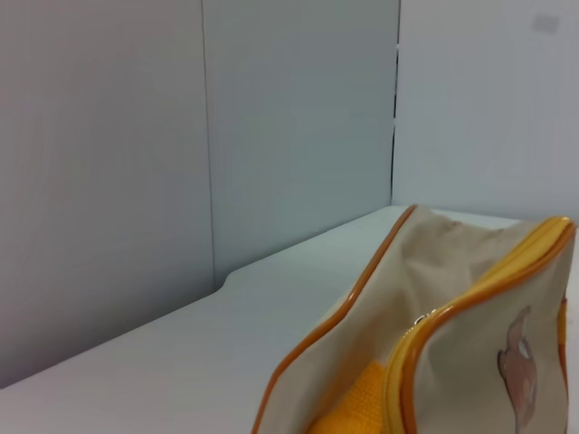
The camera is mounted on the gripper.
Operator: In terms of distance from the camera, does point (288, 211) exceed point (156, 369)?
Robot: yep
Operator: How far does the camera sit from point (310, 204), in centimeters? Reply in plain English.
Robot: 72.9 centimeters, roughly.
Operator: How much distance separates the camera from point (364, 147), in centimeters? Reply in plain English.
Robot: That's 81.9 centimeters.
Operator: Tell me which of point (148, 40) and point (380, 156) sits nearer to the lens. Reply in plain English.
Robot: Pretty sure it's point (148, 40).
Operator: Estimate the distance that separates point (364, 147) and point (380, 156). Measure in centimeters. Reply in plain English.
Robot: I'd say 5.6 centimeters.
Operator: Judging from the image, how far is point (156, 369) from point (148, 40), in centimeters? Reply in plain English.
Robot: About 27.2 centimeters.
